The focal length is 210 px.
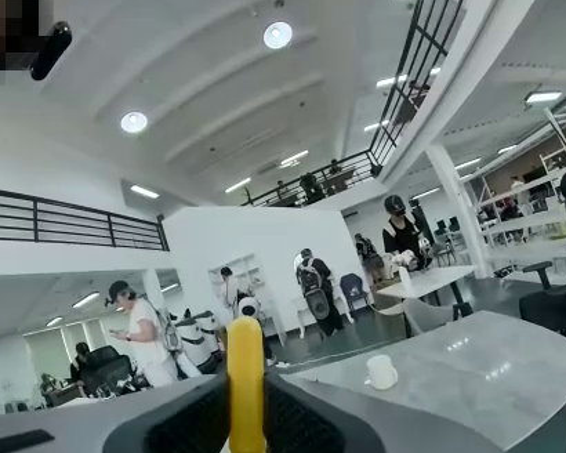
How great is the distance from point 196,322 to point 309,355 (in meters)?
2.157

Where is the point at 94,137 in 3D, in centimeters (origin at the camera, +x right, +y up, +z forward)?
(-440.0, 245.8, 383.4)

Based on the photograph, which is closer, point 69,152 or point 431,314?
point 431,314

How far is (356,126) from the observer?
25.490ft

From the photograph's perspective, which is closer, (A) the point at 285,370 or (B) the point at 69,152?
(A) the point at 285,370

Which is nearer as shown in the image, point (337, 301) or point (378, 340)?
point (378, 340)

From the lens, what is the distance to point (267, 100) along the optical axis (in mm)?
6124

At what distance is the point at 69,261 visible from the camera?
6.849 feet

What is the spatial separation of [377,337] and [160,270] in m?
4.353

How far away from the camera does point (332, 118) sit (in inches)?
295.93

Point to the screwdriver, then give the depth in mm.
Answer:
[245,401], 79 mm

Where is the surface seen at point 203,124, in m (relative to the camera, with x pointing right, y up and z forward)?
(-2.276, 3.170, 5.948)

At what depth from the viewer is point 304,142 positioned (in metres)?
8.498

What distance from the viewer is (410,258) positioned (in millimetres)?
1634

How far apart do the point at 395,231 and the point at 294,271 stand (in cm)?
247.0

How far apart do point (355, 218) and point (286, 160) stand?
4305 mm

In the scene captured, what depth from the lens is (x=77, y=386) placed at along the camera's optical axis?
1520 mm

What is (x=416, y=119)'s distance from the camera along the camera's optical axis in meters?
3.314
